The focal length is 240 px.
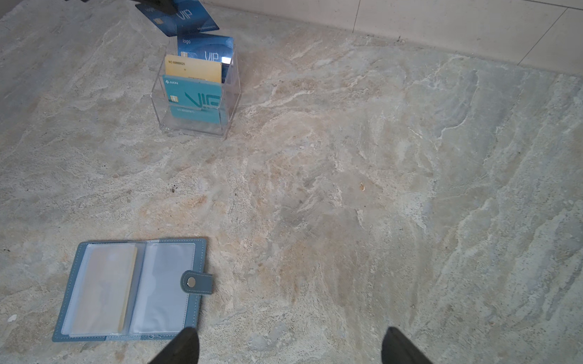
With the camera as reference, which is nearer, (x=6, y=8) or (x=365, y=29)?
(x=365, y=29)

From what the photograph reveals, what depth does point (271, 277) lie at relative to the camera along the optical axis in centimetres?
27.8

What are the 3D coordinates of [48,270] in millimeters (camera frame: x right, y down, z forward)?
(-303, 102, 278)

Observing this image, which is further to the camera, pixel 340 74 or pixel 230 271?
pixel 340 74

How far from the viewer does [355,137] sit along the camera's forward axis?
1.231 feet

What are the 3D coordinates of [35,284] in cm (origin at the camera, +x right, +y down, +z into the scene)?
(-31.1, 11.6, 27.0)

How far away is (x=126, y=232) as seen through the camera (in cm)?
30.1

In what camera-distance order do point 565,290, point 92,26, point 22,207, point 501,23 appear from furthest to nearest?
point 92,26, point 501,23, point 22,207, point 565,290

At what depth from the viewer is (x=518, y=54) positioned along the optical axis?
464 mm

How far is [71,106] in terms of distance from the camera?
1.309 ft

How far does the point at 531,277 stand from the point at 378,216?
18.6 cm

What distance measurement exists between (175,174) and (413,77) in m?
0.421

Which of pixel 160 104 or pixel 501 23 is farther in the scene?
pixel 501 23

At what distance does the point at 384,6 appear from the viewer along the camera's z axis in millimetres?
476

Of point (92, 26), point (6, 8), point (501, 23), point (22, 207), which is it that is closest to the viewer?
point (22, 207)

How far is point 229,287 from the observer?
272mm

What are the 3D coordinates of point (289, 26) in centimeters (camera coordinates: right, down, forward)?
(-0.7, -28.2, 49.8)

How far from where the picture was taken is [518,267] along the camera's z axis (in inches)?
11.38

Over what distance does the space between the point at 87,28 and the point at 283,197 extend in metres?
0.526

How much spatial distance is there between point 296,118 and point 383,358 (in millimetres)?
343

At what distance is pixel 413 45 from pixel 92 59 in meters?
0.594

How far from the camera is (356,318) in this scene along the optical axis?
259 mm

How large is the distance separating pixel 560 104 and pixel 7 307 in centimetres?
82.5
